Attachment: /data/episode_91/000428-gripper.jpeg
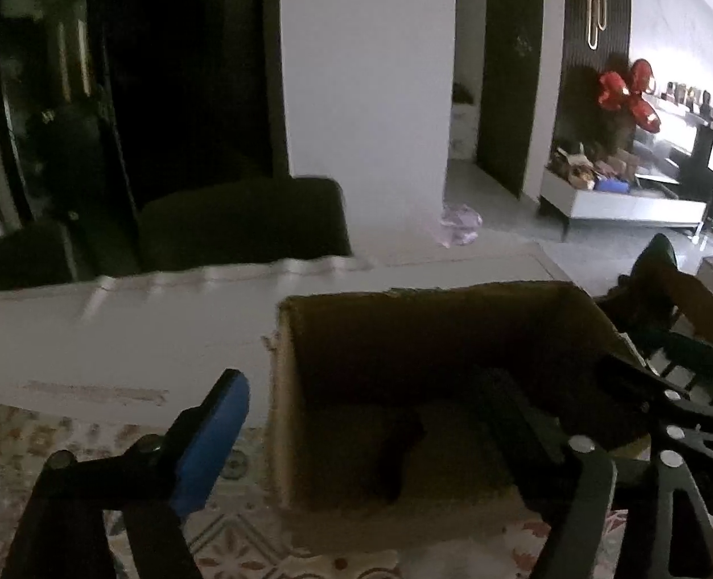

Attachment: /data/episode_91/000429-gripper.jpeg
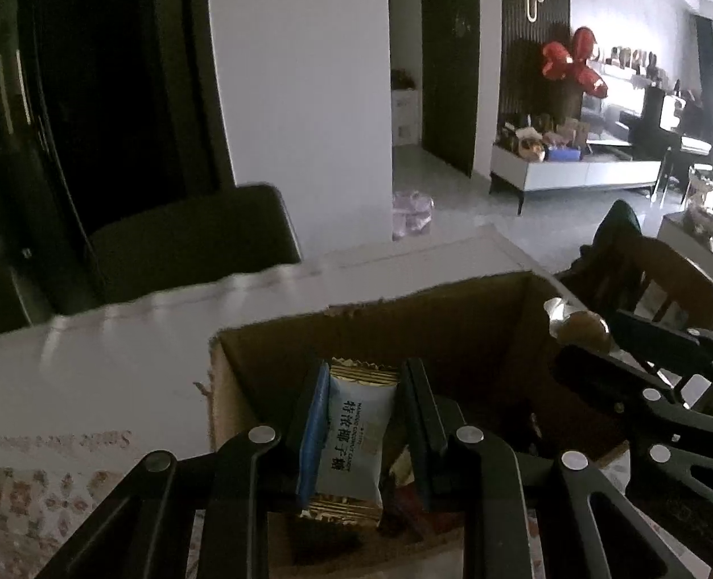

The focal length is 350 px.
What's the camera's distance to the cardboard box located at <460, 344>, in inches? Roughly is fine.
Around 10 in.
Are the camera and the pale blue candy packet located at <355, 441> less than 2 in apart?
No.
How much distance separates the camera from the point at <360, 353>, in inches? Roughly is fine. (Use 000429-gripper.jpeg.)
Around 9 in.
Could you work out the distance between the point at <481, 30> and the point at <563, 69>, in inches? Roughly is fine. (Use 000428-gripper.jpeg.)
Around 52 in.
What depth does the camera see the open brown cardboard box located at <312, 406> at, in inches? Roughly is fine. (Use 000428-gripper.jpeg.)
Around 12 in.
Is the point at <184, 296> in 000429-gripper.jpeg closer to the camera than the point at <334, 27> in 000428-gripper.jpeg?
Yes.
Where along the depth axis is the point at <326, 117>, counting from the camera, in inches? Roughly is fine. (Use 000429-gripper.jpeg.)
Around 43 in.
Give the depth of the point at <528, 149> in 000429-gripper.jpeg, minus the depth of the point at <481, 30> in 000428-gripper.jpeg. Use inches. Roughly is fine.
-25 in.
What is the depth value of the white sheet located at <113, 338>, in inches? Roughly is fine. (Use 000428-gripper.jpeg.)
Around 16 in.
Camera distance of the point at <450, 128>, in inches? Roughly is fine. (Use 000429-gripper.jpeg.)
Around 106 in.
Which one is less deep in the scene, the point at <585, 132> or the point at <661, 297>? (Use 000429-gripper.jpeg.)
The point at <661, 297>.
